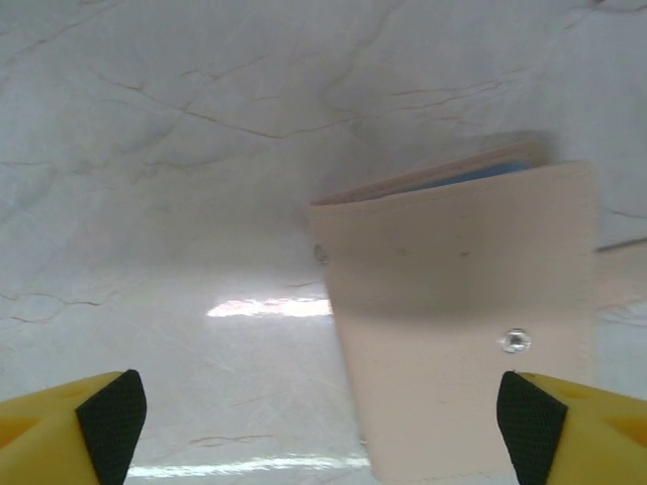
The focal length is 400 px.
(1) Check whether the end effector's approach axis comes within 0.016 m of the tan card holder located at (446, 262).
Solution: Nope
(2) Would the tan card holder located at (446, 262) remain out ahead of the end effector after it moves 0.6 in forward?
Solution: Yep
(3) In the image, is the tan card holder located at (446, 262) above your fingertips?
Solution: Yep
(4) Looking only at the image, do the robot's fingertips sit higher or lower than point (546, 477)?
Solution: Higher
